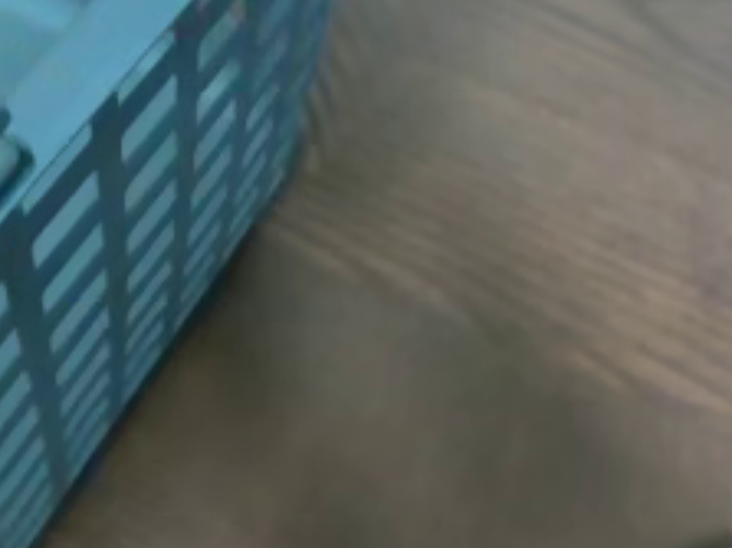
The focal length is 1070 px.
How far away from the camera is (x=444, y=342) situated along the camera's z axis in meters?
0.488

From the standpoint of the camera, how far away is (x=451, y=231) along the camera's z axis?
52.3 cm

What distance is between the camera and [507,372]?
1.590 ft

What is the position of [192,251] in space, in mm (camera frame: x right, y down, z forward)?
(-62, -8, 376)

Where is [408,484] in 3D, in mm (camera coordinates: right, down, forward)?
(18, 88, 451)

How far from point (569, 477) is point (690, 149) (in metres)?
0.204

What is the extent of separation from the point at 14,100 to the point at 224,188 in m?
0.184

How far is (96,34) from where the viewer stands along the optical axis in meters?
0.199

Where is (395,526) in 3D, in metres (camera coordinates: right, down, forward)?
(0.012, 0.104, 0.441)

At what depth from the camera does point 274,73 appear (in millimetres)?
351

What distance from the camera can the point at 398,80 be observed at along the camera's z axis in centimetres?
57.1

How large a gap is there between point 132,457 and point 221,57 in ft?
0.707

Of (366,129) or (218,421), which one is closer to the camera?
(218,421)

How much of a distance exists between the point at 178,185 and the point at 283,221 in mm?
201

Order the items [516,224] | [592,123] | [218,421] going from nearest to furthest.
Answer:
[218,421] < [516,224] < [592,123]

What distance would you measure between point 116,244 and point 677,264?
0.324m

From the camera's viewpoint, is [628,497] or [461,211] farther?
[461,211]

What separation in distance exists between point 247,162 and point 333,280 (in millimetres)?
128

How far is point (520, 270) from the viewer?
51.4cm

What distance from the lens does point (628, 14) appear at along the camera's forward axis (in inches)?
24.31

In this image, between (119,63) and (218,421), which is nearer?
(119,63)

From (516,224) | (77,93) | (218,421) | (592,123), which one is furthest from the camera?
(592,123)

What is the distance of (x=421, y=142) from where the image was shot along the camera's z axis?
55.0 centimetres
